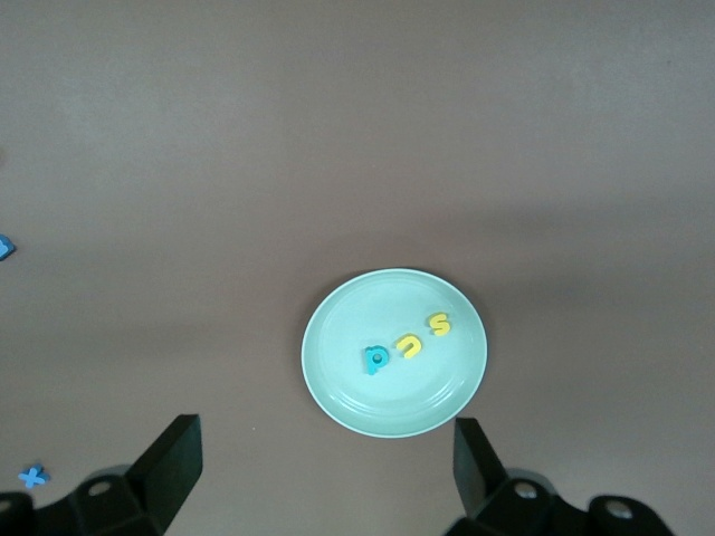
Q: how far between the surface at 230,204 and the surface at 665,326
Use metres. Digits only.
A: 0.495
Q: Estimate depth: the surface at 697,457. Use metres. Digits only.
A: 0.531
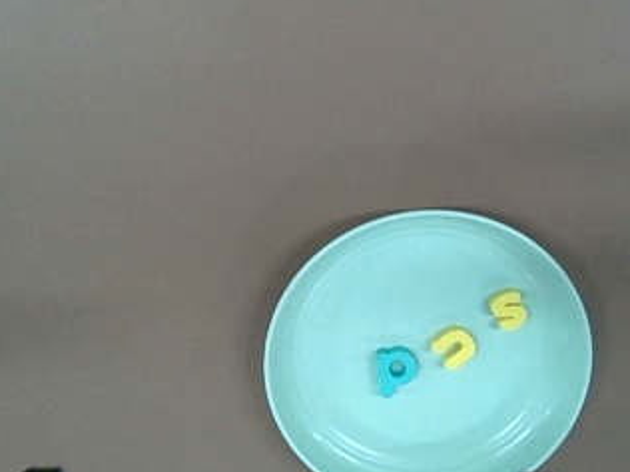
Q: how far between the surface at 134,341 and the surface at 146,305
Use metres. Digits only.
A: 0.026
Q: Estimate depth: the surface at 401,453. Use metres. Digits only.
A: 0.503
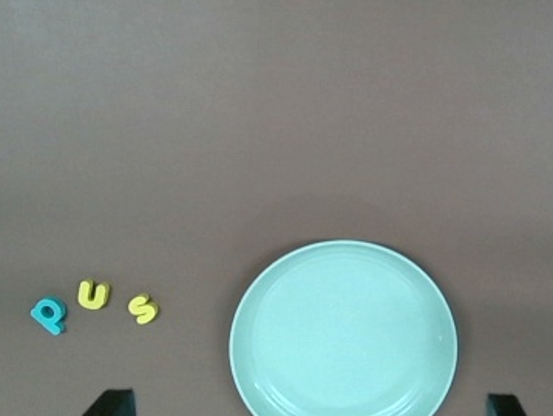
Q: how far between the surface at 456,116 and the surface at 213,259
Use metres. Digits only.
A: 0.247
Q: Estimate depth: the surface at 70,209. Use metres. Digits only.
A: 0.553
